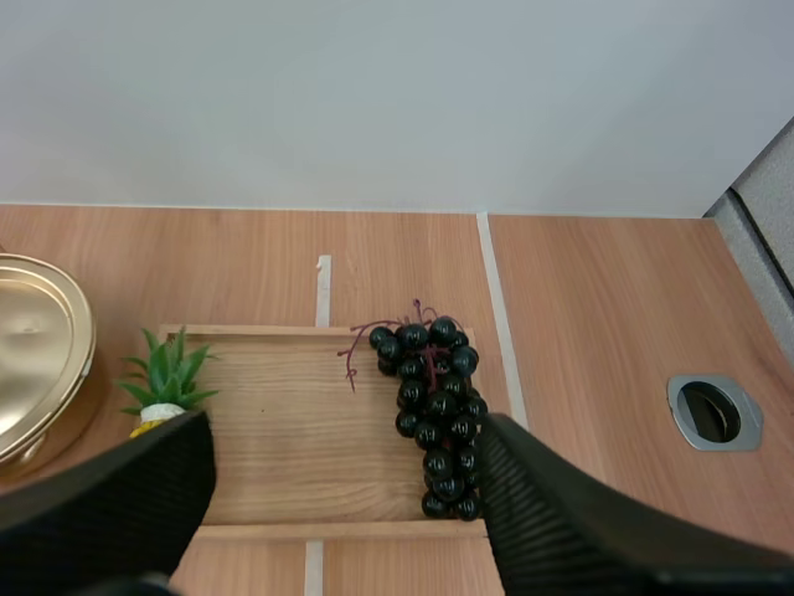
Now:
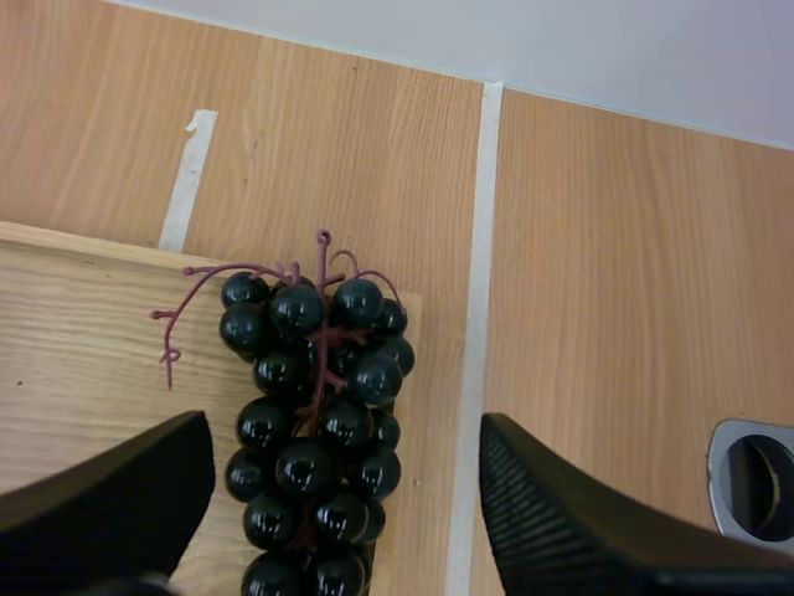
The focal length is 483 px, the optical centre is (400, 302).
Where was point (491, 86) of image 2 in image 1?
[481, 214]
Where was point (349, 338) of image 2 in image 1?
[441, 351]
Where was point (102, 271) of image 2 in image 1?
[292, 346]
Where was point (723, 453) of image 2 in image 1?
[677, 395]
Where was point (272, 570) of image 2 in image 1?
[436, 455]
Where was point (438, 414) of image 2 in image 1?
[496, 397]
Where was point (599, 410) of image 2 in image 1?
[592, 381]
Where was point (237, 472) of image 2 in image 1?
[404, 421]
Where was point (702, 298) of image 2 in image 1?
[637, 309]
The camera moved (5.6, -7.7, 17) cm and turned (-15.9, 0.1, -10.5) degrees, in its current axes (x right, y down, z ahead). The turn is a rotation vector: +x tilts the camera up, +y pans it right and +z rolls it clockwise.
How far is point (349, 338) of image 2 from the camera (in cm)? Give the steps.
Match in image 1: (441, 351)
Lens distortion: small
Without the rotation = (441, 351) rotated by (15.9, -0.1, 10.5) degrees = (443, 223)
Disparity in y = 223 - 338 = -115 px
Pixels from centre = 223 - 302 = -79 px
Depth = (focal length × move down - pixels from centre × move ahead) / disparity = (483 × (-7.7) - (-79) × 17) / (-115) = (-3719.1 - (-1343)) / (-115) = -2376.1 / (-115) = 20.7 cm
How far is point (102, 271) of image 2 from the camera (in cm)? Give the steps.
Match in image 1: (292, 346)
Lens distortion: small
Without the rotation = (292, 346) rotated by (15.9, -0.1, 10.5) degrees = (295, 190)
Disparity in x = 295 - 102 = 193 px
Pixels from centre = 295 - 400 = -105 px
Depth = (focal length × move right - pixels from centre × move ahead) / disparity = (483 × 5.6 - (-105) × 17) / 193 = (2704.8 - (-1785)) / 193 = 4489.8 / 193 = 23.3 cm
